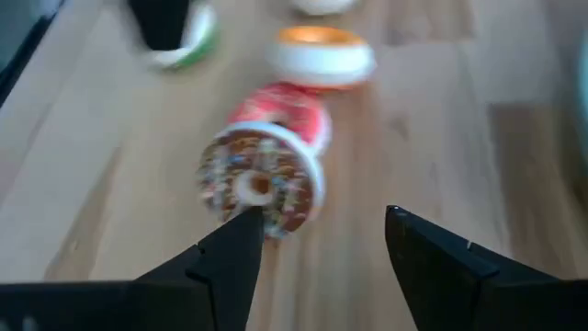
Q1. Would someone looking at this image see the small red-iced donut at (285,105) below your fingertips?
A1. No.

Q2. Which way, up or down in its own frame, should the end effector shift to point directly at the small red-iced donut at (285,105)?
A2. It's up in the gripper's frame.

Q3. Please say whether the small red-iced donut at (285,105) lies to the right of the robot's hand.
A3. No

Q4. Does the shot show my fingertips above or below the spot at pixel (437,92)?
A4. In the shot, the fingertips are below the spot at pixel (437,92).

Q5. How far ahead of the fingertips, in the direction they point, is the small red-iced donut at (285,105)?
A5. About 4.1 cm, forward only.

